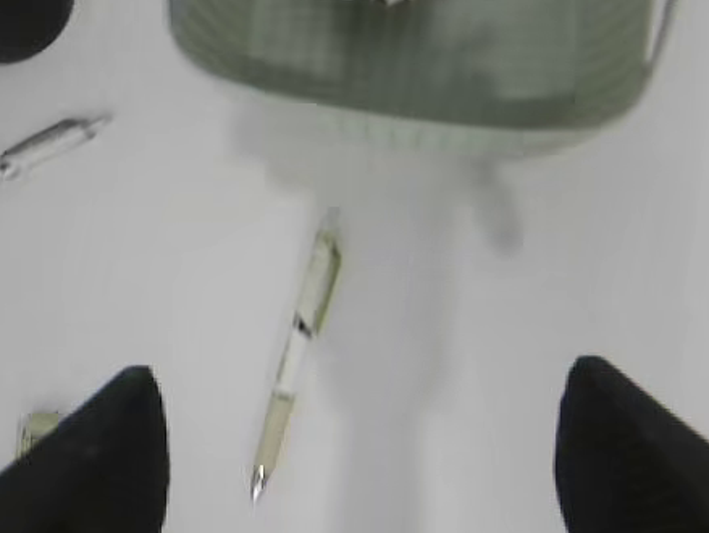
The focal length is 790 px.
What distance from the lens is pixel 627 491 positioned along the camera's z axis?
95 mm

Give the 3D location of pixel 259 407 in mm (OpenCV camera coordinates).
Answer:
(-48, 71, 402)

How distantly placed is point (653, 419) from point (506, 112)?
0.326m

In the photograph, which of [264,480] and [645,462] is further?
[264,480]

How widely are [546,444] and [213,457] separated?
0.545ft

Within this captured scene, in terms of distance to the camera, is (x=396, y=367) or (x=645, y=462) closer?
(x=645, y=462)

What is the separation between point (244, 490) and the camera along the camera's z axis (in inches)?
15.77

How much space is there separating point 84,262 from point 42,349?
1.92 inches

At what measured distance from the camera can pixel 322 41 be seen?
0.412 m

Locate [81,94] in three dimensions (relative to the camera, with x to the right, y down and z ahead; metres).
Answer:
(-0.142, -0.090, 0.417)

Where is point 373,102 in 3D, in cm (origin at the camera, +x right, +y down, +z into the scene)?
(1.0, -8.5, 40.9)

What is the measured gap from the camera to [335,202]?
40.8 centimetres

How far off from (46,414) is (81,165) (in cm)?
12.8

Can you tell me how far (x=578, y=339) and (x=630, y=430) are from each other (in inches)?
12.33

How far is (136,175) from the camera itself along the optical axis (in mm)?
413

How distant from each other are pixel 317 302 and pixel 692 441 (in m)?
0.312

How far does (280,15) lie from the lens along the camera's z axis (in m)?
0.413

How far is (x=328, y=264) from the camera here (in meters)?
0.399

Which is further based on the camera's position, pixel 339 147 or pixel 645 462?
pixel 339 147

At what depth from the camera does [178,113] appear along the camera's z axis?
414 mm

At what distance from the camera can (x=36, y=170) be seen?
416 mm
